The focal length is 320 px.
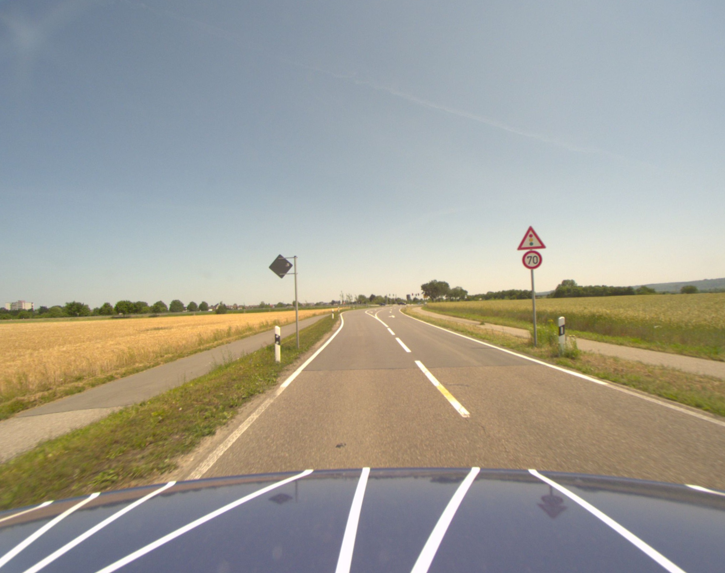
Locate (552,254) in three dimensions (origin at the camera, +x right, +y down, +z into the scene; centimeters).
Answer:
(576, -95, 979)

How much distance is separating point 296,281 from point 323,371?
4044 mm

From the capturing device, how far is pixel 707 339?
36.2 ft

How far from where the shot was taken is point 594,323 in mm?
16633

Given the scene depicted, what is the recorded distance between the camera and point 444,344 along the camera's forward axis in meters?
12.2

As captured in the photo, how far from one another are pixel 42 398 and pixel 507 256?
45.5 feet

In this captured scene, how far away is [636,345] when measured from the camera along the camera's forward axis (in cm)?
1219

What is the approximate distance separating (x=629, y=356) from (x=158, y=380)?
1530cm

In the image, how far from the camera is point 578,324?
58.1 ft

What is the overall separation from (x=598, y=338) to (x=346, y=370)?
12.8 meters

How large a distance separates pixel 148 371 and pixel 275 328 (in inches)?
779

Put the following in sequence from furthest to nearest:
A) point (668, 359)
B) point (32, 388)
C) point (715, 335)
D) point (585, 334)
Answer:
point (585, 334)
point (715, 335)
point (668, 359)
point (32, 388)

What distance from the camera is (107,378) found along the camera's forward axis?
1078 cm

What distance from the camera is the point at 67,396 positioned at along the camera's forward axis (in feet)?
28.1

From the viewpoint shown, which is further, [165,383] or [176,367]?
[176,367]

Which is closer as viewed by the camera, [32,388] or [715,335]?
[32,388]

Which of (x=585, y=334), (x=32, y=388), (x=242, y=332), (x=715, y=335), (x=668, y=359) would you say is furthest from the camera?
(x=242, y=332)

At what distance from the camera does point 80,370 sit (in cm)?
1049

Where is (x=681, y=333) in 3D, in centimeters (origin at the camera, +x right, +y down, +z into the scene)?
(1216, 181, 1208)

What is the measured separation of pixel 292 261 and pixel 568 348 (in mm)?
8468

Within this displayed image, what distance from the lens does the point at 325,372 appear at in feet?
25.3

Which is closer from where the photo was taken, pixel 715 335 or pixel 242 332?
pixel 715 335

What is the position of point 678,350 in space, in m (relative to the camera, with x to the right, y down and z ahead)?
(10.70, 2.19, 10.71)
